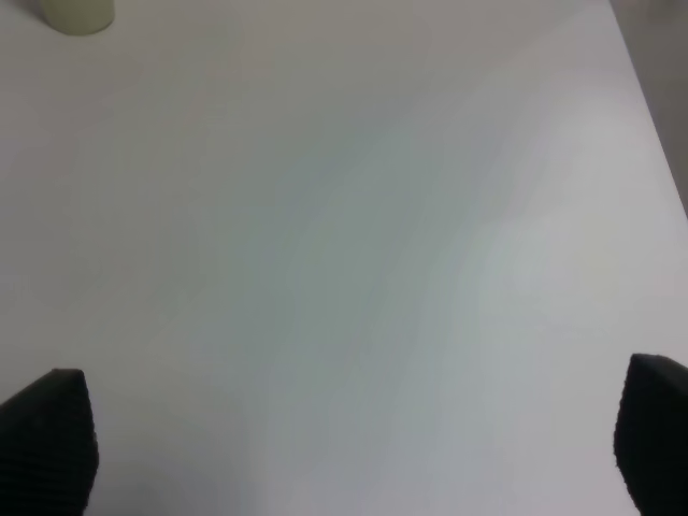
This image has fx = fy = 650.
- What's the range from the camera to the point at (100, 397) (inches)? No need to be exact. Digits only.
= 13
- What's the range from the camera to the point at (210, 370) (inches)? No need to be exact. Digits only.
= 14
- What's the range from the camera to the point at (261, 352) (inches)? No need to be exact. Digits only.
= 14
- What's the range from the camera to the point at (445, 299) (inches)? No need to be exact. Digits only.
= 15
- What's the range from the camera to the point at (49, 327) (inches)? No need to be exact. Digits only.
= 14
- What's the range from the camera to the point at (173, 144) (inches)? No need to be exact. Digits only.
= 18
